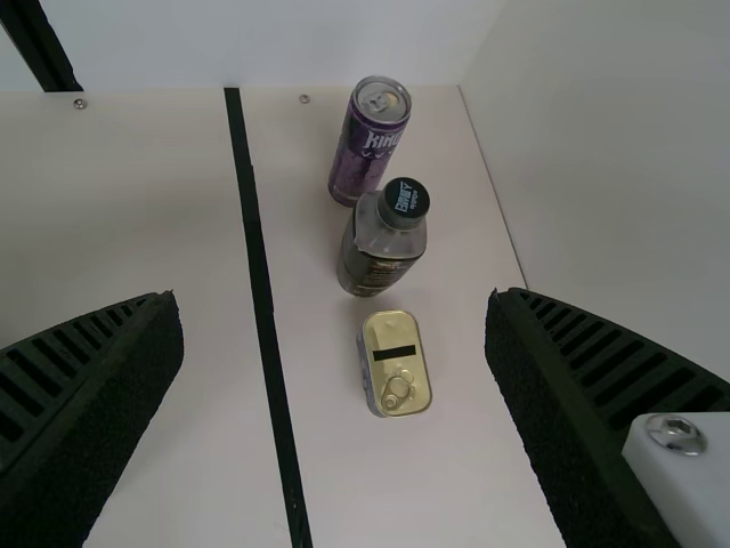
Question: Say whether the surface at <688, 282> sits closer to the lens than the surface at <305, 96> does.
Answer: Yes

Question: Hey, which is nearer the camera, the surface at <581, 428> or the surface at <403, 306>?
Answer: The surface at <581, 428>

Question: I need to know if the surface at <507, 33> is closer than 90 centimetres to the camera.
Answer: Yes

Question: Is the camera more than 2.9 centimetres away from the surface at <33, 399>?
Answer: Yes

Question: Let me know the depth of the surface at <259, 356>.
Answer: About 44.8 centimetres

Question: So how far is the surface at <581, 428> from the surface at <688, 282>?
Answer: About 36.3 centimetres

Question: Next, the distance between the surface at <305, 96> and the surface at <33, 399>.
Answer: About 56.1 centimetres

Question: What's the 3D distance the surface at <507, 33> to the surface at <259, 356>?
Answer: About 46.5 centimetres

